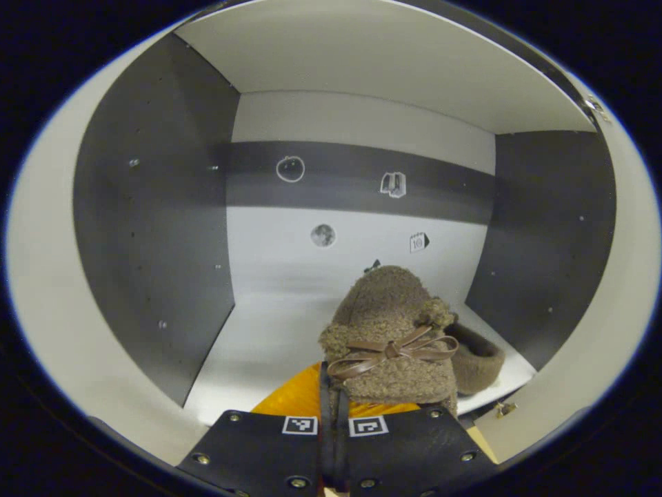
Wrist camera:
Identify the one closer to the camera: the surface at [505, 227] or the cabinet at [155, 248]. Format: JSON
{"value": "cabinet at [155, 248]"}
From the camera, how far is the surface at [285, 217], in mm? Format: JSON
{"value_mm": 339}
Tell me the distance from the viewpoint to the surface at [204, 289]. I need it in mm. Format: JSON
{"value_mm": 266}
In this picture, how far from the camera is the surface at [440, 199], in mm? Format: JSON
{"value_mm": 345}
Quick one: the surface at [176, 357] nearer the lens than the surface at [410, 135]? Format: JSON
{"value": true}
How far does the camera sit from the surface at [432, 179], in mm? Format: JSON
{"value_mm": 333}
